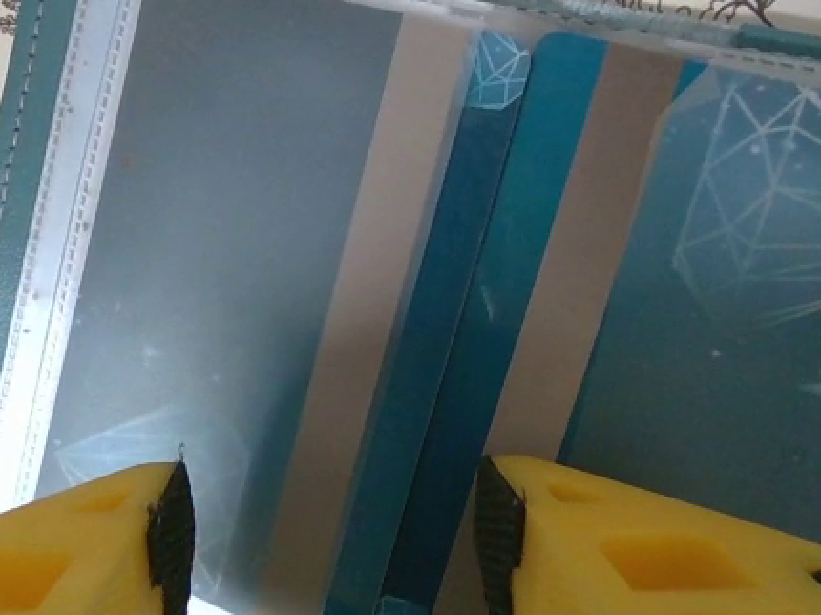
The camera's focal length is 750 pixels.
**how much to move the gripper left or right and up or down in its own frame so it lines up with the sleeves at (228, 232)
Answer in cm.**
Move the gripper 1.5cm to the left and 2.5cm up.

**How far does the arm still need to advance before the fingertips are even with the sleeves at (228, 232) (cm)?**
2.3cm in the pointing direction.

